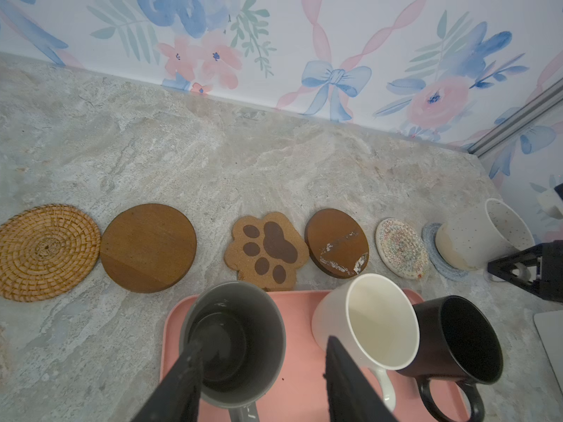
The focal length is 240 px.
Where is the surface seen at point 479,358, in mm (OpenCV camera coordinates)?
(225, 158, 290)

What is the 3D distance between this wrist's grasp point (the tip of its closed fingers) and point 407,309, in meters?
0.21

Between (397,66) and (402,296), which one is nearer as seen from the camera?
(402,296)

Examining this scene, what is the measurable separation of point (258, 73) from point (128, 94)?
9.14 inches

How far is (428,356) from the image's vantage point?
0.887 ft

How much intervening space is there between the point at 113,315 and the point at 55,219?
0.422 ft

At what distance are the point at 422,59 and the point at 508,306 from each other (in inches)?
17.53

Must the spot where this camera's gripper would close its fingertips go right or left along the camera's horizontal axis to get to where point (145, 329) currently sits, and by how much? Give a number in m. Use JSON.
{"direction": "left", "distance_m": 0.140}

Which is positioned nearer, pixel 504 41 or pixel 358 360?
pixel 358 360

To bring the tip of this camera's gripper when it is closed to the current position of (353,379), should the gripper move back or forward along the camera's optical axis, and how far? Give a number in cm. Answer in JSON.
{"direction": "back", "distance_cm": 2.1}

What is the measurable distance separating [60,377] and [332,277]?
1.064ft

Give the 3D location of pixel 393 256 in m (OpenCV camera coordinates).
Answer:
(0.180, 0.069, 0.403)

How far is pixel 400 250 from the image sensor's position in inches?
16.31

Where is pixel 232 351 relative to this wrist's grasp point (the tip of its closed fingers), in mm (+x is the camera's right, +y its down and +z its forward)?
(-47, 96, 166)

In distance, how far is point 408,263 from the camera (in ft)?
1.34

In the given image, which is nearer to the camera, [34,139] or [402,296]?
[402,296]

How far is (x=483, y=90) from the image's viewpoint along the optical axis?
56.6 centimetres

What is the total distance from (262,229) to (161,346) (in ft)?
0.59

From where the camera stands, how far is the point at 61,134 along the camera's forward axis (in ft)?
1.00

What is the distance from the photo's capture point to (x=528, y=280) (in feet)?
1.18

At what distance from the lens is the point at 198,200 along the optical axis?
0.34m

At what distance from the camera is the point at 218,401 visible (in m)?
0.15

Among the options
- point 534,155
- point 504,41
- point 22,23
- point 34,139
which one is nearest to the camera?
point 34,139

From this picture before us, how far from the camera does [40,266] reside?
0.755ft

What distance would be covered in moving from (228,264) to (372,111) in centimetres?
46.8

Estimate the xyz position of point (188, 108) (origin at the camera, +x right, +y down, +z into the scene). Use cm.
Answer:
(-16.7, -17.0, 40.8)

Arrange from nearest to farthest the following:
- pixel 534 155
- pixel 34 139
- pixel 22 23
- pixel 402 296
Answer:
pixel 402 296
pixel 34 139
pixel 22 23
pixel 534 155
